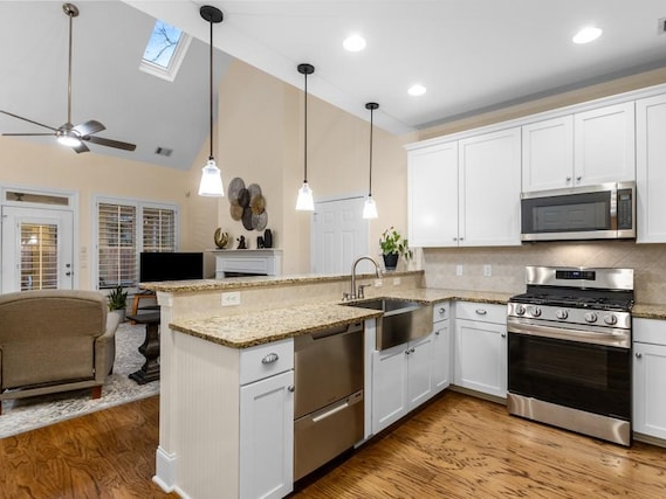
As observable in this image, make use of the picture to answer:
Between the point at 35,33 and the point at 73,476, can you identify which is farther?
the point at 35,33

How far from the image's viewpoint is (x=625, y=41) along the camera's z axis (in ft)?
8.14

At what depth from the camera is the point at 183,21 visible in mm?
2234

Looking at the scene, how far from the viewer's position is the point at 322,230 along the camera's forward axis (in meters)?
5.51

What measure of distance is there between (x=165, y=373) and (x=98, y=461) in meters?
0.83

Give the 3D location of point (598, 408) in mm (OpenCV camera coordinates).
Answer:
(1808, 1083, 2466)

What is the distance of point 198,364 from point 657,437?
2892 mm

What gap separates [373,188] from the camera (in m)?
4.69

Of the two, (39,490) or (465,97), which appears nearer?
(39,490)

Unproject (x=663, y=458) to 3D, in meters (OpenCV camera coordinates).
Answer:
(2.07, 1.31, 2.26)

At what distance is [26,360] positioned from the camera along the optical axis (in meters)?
3.05

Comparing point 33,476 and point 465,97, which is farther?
point 465,97

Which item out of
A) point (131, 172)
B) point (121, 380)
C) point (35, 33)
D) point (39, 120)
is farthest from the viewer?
point (131, 172)

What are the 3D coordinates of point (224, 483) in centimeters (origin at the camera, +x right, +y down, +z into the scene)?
(-50, 108, 171)

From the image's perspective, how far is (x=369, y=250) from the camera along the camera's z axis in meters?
4.76

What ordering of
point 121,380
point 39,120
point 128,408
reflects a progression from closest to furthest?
point 128,408, point 121,380, point 39,120

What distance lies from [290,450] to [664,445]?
2.44 meters

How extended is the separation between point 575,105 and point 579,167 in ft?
1.62

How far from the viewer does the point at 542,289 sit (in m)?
3.14

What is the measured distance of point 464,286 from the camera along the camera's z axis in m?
3.80

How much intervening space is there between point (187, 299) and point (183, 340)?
0.22m

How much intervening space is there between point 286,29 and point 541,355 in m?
2.88

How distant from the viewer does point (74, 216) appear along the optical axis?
6.37m
